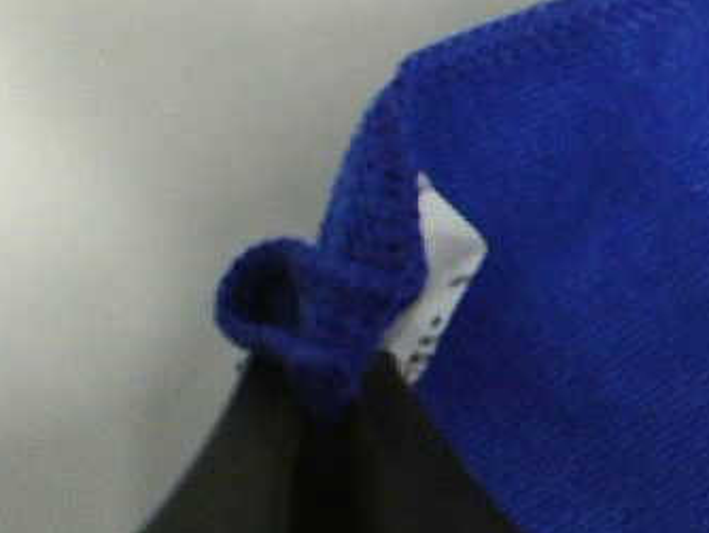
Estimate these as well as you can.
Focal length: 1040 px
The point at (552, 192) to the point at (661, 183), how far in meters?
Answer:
0.017
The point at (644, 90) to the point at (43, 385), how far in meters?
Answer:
0.102
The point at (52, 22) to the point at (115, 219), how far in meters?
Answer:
0.033
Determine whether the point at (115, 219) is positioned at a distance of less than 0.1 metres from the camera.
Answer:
no
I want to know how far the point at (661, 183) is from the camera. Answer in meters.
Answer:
0.163
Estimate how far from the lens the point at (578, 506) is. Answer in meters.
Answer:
0.159
